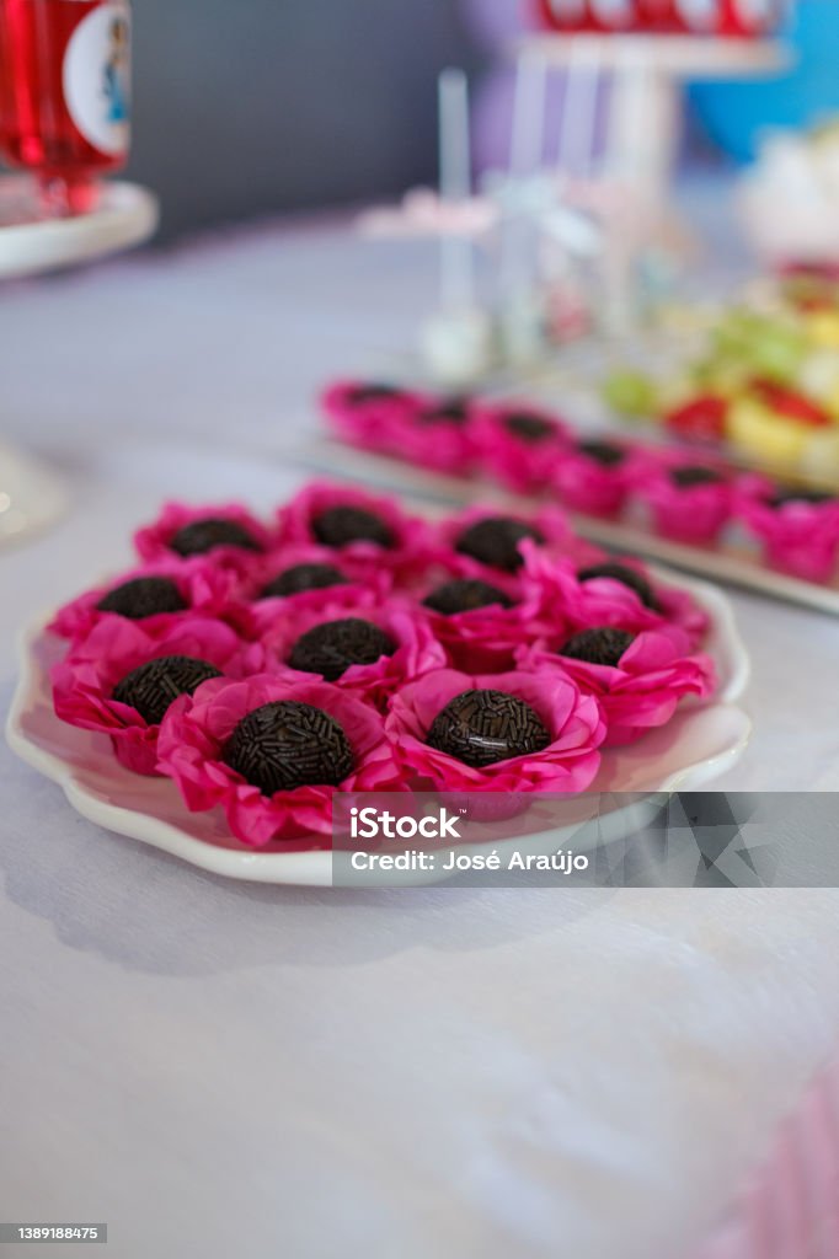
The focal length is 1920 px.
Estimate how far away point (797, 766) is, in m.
0.494
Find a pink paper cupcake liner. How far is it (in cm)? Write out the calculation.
Position in the image: (245, 799)
Opposite edges: (159, 746), (399, 770)
Size in pixels = √((399 - 159)² + (770 - 746)²) = 241 px
Actual size ≈ 5.4 cm
Depth = focal length · actual size / size in pixels = 1920 · 5.4 / 241 = 43.0 cm
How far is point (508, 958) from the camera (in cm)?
41.8
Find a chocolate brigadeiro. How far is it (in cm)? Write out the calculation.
Position in the image: (289, 748)
Opposite edges: (225, 744), (352, 750)
Size in pixels = √((352 - 225)² + (750 - 744)²) = 127 px
Actual size ≈ 2.8 cm
Depth = focal length · actual size / size in pixels = 1920 · 2.8 / 127 = 42.3 cm
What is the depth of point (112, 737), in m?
0.461
